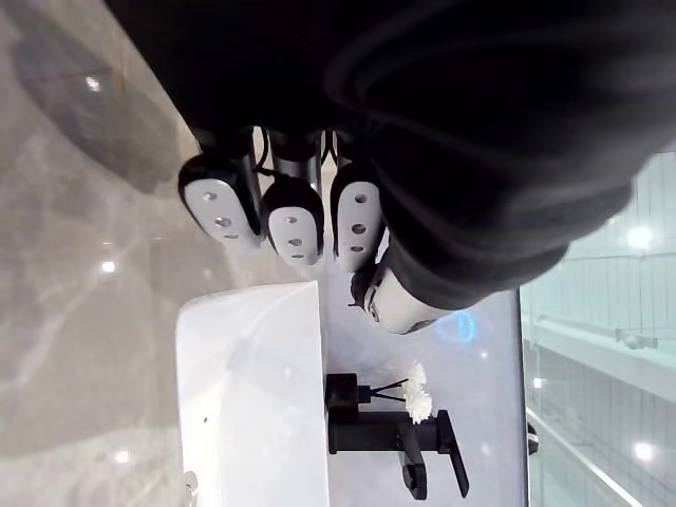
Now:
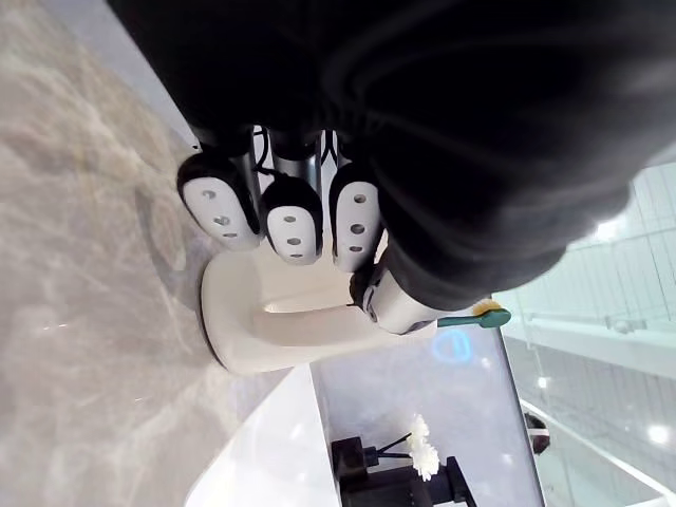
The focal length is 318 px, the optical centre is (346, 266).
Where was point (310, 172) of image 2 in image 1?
on the gripper
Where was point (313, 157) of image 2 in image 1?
on the gripper
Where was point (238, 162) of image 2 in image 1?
on the gripper
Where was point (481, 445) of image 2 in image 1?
[475, 407]
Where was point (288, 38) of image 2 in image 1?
on the gripper
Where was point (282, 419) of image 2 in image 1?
[285, 337]
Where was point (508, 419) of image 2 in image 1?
[508, 388]
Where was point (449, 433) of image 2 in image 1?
[445, 390]
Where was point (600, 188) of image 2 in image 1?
on the gripper
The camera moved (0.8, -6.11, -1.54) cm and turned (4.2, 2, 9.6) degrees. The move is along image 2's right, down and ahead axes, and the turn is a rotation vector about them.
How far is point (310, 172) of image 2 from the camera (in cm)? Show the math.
Same point in image 1: it moves with the camera, so can't triangulate
Depth ≈ 11.0 cm
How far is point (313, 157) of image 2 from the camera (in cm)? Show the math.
Same point in image 1: it moves with the camera, so can't triangulate
Depth ≈ 10.8 cm
